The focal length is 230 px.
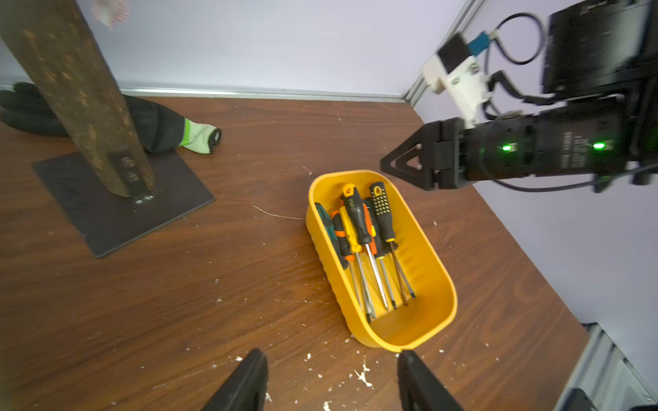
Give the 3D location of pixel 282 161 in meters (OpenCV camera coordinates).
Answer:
(-0.085, -0.102, 0.418)

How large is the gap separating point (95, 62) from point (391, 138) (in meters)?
0.535

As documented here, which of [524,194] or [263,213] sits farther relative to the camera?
[524,194]

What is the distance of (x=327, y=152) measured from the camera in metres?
0.471

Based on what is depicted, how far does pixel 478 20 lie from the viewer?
0.582 meters

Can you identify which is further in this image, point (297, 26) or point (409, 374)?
point (297, 26)

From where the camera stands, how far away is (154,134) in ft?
1.086

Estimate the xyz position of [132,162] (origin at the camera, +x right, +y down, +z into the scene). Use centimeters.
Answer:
(-21.9, -6.2, 25.6)

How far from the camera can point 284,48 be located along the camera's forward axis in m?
0.458

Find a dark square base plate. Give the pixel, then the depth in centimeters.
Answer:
(117, 210), 28.1 centimeters

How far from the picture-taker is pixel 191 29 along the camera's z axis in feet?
1.209

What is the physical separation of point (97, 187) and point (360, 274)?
0.360m

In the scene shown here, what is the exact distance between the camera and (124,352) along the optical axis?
0.227 meters

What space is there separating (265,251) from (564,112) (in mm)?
336

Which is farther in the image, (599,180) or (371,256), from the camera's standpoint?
(371,256)

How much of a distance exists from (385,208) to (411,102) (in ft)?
1.727

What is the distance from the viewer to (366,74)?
606mm

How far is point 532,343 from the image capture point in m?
0.422
